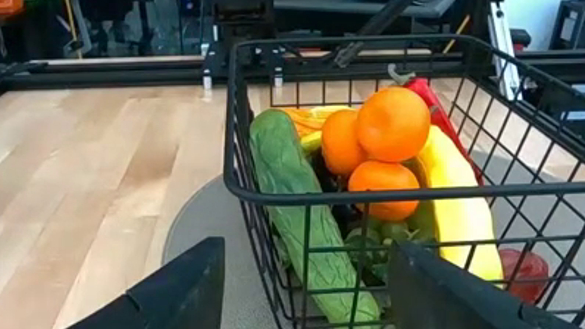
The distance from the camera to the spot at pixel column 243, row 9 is 66.1 cm.
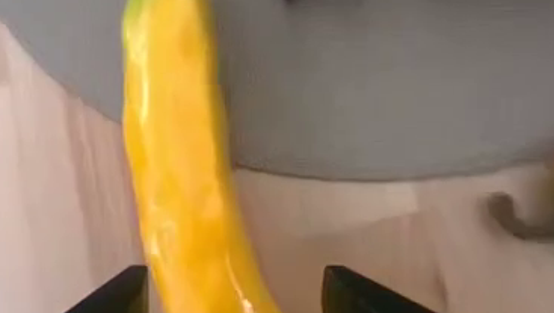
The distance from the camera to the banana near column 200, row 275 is 13.6 cm.
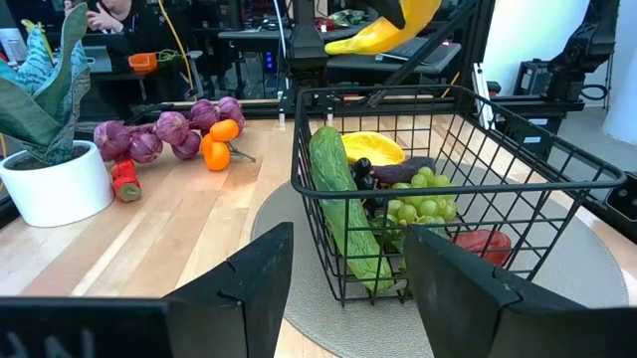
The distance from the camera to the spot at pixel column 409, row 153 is 53.3 cm.
